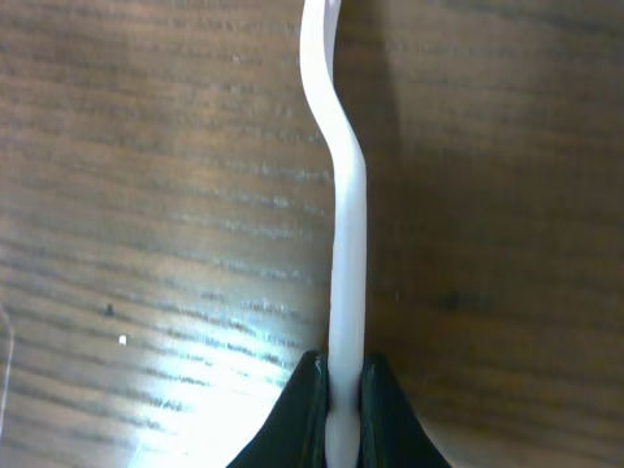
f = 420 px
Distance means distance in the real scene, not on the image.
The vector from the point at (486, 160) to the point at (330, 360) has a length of 0.056 metres.
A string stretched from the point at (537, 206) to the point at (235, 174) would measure 0.069 metres.
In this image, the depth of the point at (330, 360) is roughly 0.094 metres.
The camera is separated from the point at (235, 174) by 0.102 metres.
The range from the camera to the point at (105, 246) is 0.109 metres.
